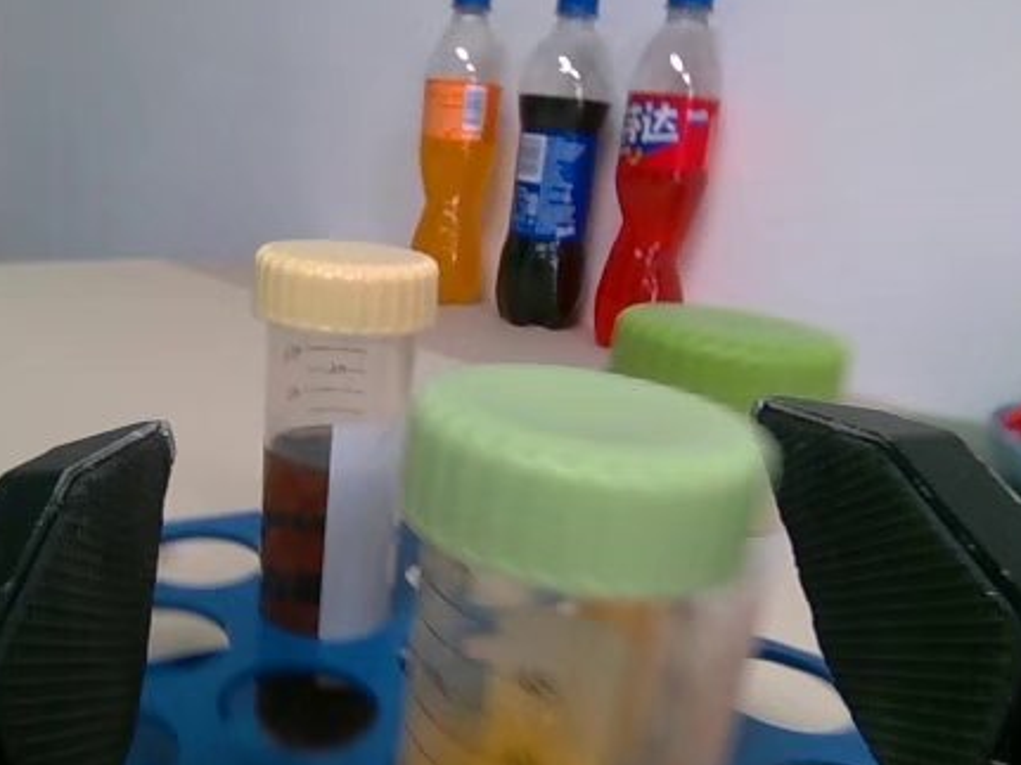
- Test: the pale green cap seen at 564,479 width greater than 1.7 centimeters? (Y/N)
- Y
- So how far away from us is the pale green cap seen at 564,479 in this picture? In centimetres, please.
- 7.9 centimeters
